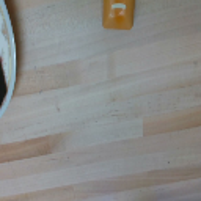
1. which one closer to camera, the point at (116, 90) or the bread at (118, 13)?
bread at (118, 13)
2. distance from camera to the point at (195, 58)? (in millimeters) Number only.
325
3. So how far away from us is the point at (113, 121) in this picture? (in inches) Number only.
14.5
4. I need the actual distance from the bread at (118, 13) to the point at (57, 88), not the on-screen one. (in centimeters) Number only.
14.4
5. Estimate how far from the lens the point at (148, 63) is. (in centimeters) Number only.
33.1
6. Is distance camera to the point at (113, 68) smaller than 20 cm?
No
